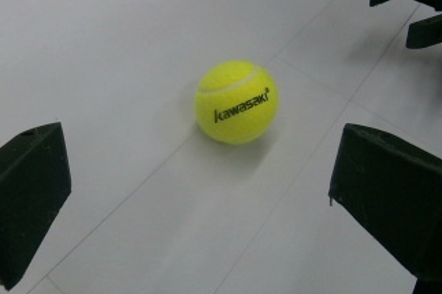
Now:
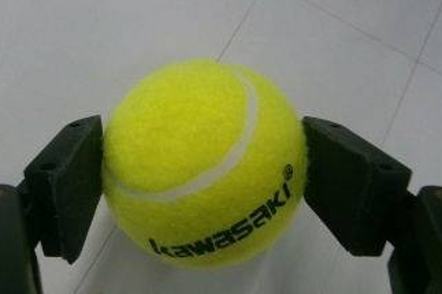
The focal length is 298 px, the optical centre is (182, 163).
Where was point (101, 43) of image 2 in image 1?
[191, 69]
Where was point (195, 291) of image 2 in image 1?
[223, 171]
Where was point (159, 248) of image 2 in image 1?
[217, 115]
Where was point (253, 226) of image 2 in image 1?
[253, 104]
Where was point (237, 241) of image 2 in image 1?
[247, 109]
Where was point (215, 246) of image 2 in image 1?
[239, 110]
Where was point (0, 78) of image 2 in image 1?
[143, 74]
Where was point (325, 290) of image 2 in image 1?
[290, 185]
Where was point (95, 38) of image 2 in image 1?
[188, 67]
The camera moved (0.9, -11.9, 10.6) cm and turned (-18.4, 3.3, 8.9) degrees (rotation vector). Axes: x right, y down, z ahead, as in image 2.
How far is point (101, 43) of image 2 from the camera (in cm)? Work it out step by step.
Match in image 1: (191, 69)
Lens distortion: small
Corrected for the turn = (191, 69) rotated by (18.4, -3.3, -8.9) degrees = (148, -51)
Parallax in y = -51 - 43 = -94 px
Pixels from centre = -51 - 163 = -214 px
Depth = (focal length * move down - pixels from centre * move ahead) / parallax = (298 * (-11.9) - (-214) * 10.6) / (-94) = (-3546.2 - (-2268.4)) / (-94) = -1277.8 / (-94) = 13.6 cm
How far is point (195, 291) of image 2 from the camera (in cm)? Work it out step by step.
Match in image 1: (223, 171)
Lens distortion: small
Corrected for the turn = (223, 171) rotated by (18.4, -3.3, -8.9) degrees = (200, 68)
Parallax in y = 68 - 291 = -223 px
Pixels from centre = 68 - 163 = -95 px
Depth = (focal length * move down - pixels from centre * move ahead) / parallax = (298 * (-11.9) - (-95) * 10.6) / (-223) = (-3546.2 - (-1007)) / (-223) = -2539.2 / (-223) = 11.4 cm
